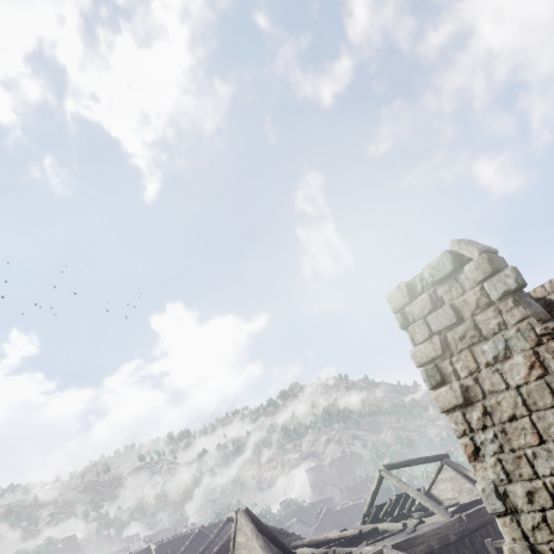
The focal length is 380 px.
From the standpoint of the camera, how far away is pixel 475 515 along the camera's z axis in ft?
57.6

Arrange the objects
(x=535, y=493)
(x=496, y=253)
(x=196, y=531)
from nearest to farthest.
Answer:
(x=535, y=493) < (x=496, y=253) < (x=196, y=531)

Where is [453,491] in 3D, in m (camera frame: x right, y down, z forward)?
(11.33, 13.87, 22.96)

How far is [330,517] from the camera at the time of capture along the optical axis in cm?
5327

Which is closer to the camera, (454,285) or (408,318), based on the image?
(454,285)

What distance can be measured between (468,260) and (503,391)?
215 cm

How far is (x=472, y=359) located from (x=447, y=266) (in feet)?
5.31

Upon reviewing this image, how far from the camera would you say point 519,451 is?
5387mm

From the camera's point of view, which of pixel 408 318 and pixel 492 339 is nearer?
pixel 492 339

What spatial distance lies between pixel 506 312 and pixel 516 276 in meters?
0.56

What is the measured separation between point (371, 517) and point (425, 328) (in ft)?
73.8

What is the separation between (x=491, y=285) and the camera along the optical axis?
5.95 m

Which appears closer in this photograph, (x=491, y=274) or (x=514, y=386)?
(x=514, y=386)

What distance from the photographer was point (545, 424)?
17.0ft

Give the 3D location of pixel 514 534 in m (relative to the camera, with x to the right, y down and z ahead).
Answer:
(3.58, 3.91, 5.31)

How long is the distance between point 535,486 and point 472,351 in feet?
6.89

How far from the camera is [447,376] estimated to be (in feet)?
21.1

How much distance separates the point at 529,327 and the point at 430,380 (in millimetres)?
1847

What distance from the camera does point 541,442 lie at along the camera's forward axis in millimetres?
5186

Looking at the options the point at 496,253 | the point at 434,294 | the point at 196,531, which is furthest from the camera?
the point at 196,531

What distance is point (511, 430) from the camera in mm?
5511

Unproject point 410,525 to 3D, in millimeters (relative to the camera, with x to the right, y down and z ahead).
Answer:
(6890, 12930, 18339)

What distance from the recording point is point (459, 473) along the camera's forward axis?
2270cm
